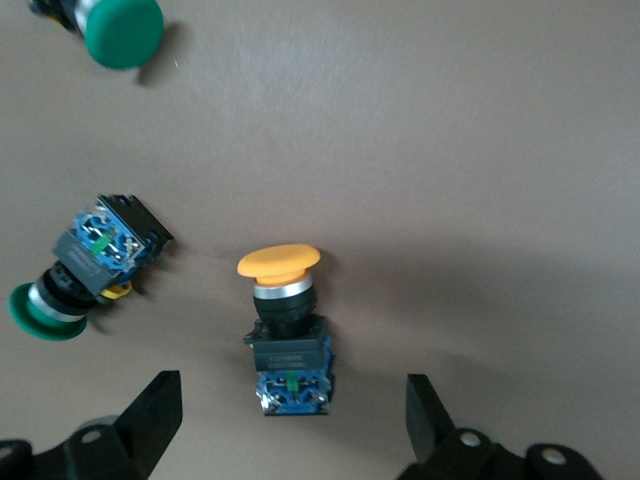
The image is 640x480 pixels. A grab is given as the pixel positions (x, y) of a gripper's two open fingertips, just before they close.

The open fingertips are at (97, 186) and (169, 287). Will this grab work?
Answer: Yes

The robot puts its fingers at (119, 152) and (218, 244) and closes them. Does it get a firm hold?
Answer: No

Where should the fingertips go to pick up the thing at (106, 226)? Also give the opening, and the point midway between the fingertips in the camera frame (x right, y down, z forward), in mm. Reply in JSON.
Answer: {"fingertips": [[87, 195], [175, 284]], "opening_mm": 65, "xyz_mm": [-99, -1, 199]}

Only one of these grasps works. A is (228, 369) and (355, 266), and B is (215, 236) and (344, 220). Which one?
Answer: A

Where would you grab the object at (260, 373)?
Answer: [[232, 326], [349, 320]]

